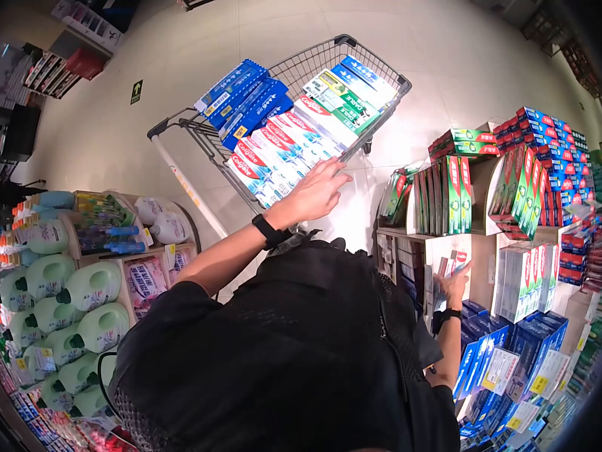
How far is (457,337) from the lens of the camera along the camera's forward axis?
0.445m

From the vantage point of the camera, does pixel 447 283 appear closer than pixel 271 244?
No

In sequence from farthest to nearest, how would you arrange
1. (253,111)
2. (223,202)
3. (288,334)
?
(223,202)
(253,111)
(288,334)

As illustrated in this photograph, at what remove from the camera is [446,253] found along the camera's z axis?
2.253 feet

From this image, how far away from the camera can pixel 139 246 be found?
3.066 feet

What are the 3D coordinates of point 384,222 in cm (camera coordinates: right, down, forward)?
(51.3, -2.1, 136.3)

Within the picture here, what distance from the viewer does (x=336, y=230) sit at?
1589 millimetres

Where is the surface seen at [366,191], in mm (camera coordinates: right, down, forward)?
(447, -228, 1504)

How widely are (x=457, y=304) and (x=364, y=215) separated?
1044 millimetres

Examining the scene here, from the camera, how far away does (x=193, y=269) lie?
364 millimetres

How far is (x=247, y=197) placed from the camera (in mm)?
606

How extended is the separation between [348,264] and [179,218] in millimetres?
1338

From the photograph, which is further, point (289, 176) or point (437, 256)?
point (437, 256)

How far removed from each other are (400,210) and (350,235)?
0.463 meters

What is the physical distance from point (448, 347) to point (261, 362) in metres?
0.502

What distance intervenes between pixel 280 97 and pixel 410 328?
0.615 meters

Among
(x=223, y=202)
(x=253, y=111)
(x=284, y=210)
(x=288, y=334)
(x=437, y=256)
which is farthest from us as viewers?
(x=223, y=202)

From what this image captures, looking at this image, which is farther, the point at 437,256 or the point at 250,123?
the point at 437,256

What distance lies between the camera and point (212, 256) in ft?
1.235

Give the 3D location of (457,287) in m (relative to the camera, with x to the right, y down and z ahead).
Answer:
(0.470, 0.180, 0.556)

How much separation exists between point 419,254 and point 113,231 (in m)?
1.340

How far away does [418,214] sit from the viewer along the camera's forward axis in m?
0.854

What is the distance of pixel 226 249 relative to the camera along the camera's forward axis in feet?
1.265
